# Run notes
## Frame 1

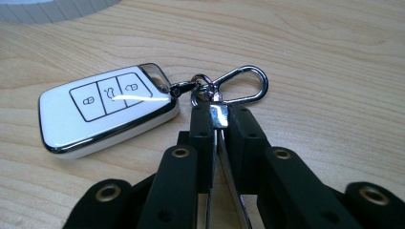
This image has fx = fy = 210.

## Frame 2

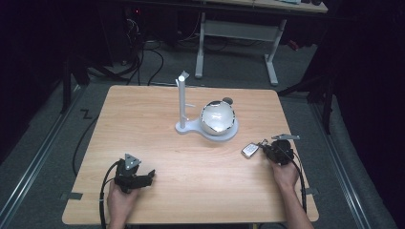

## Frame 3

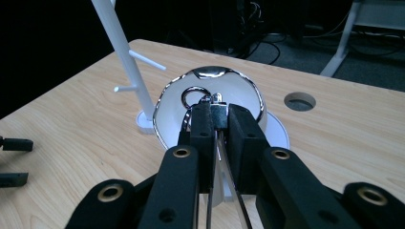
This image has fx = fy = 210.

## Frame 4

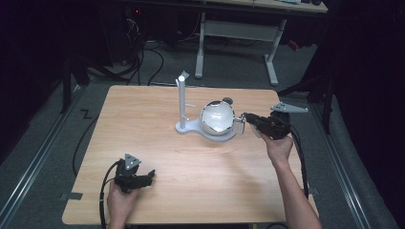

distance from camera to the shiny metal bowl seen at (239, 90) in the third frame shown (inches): 10.5
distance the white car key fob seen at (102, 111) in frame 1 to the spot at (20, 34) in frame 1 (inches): 4.0
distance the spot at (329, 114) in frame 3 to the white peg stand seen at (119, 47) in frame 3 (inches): 12.7
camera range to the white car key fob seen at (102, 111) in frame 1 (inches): 3.9
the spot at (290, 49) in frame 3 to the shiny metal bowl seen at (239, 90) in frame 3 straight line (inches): 62.8
